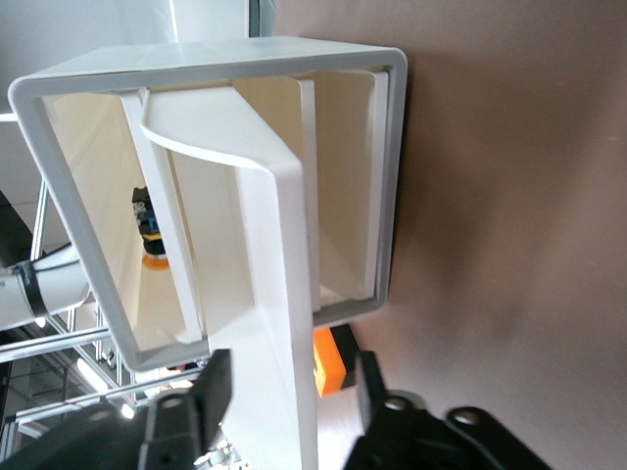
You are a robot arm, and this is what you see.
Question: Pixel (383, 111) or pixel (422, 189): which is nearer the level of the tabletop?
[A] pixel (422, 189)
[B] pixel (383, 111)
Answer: [A]

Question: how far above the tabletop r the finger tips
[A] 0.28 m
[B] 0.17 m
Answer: [B]

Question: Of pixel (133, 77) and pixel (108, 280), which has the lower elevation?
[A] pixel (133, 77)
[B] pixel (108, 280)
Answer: [A]

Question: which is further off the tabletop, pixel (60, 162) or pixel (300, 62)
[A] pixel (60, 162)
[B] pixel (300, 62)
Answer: [A]

